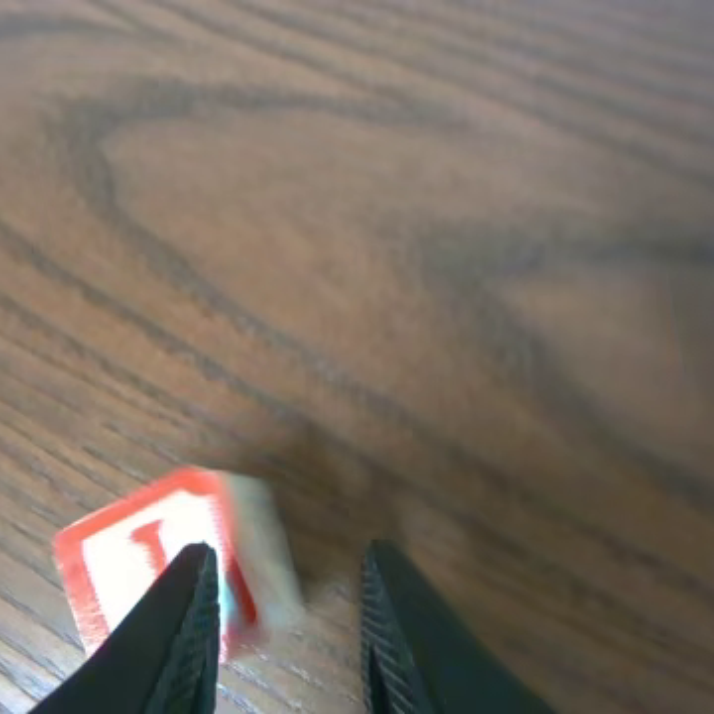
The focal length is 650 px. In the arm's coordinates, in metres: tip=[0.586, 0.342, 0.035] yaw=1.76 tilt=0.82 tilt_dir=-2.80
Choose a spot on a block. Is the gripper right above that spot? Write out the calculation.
Block: pixel (203, 506)
Where the gripper would land: (308, 595)
Offset right in the picture ≈ -0.020 m
Offset up in the picture ≈ 0.016 m
Picture right, in the arm's axes = (cos(yaw), sin(yaw)) = (cos(1.76), sin(1.76)) = (-0.188, 0.982)
Picture up, in the arm's axes = (-sin(yaw), cos(yaw)) = (-0.982, -0.188)
Move = offset right × picture right + offset up × picture up = -0.020 × (-0.188, 0.982) + 0.016 × (-0.982, -0.188) = (-0.012, -0.023) m
New position = tip + move = (0.586, 0.342) + (-0.012, -0.023) = (0.574, 0.319) m
Length of the move = √((-0.012)² + (-0.023)²) = 0.026 m
Lined up (within 0.02 m)? 0.026 ≥ 0.02, so no
